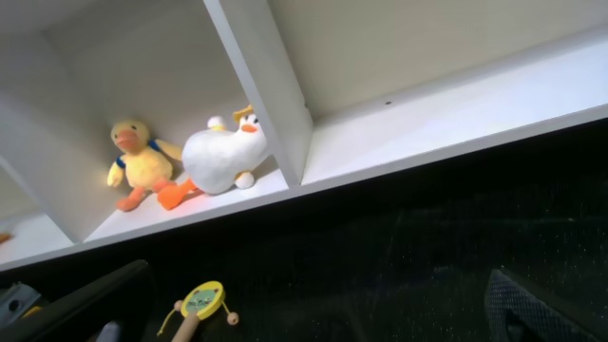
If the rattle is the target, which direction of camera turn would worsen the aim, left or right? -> right
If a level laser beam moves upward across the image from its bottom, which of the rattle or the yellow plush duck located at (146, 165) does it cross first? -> the rattle
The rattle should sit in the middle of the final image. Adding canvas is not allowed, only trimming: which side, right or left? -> right
